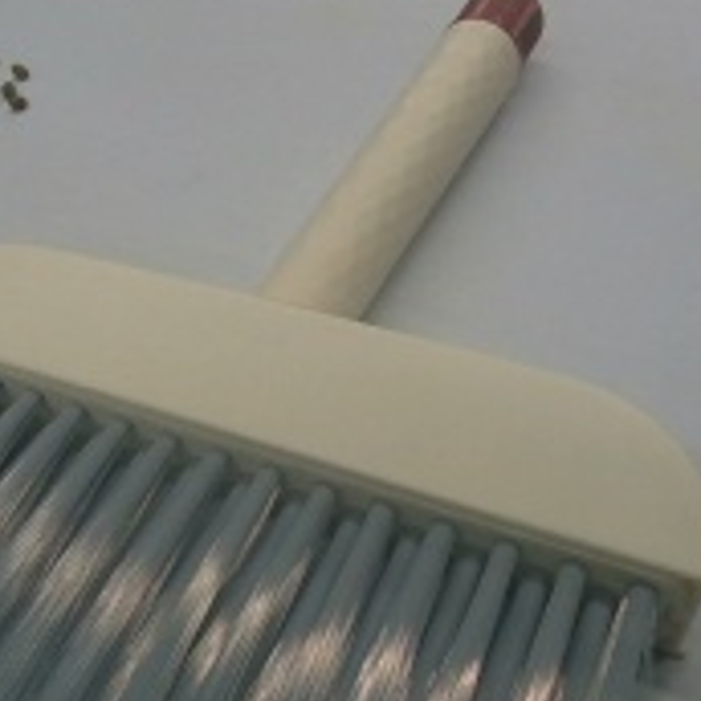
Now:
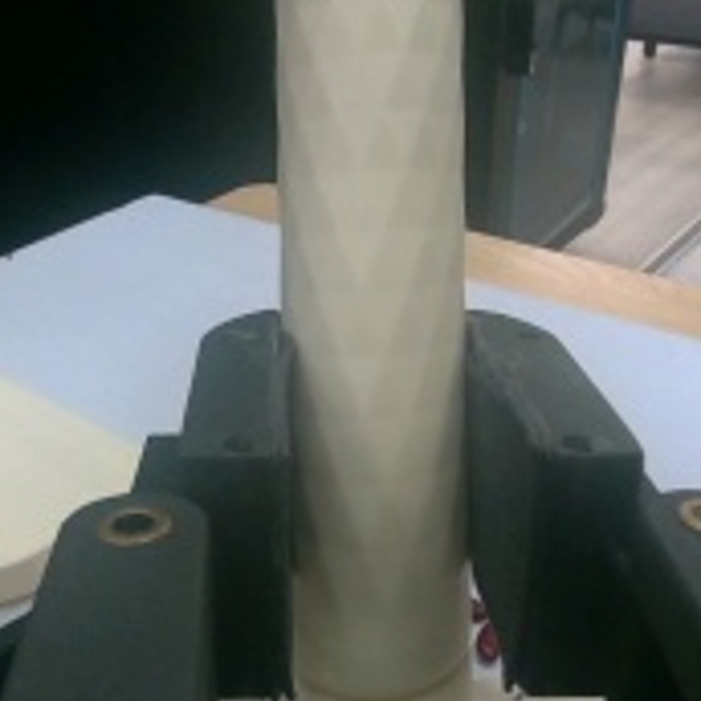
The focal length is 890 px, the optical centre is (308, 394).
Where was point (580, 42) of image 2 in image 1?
out of view
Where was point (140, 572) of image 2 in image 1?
on the gripper
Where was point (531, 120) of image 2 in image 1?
out of view
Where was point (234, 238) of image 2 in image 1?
out of view
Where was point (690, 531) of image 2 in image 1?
on the gripper
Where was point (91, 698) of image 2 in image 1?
on the gripper
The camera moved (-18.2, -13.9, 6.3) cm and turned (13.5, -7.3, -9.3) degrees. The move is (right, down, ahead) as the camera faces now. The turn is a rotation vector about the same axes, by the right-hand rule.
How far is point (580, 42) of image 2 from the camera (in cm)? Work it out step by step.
Match in image 1: out of view, so can't triangulate
Estimated depth ≈ 179.9 cm
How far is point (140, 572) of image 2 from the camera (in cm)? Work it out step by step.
Match in image 1: it moves with the camera, so can't triangulate
Estimated depth ≈ 6.5 cm
